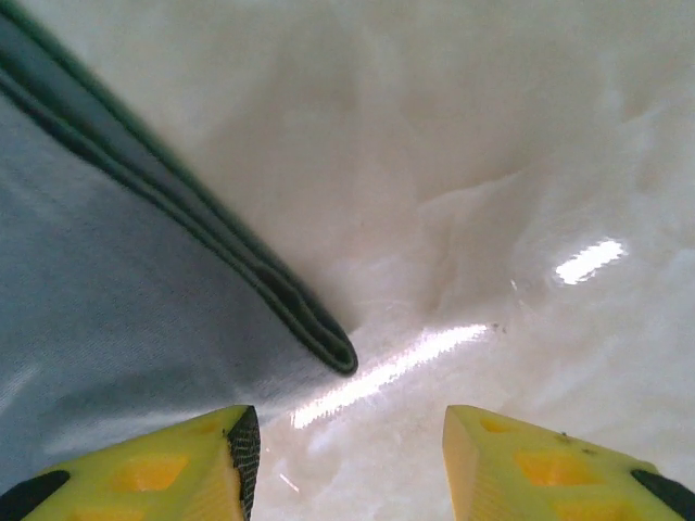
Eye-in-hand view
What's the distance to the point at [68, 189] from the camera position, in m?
0.096 m.
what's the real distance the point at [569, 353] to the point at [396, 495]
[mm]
72 mm.
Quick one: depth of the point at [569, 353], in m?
0.110 m.
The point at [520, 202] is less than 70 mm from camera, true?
No.
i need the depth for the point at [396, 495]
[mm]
138 mm.
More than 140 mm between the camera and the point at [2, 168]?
No.
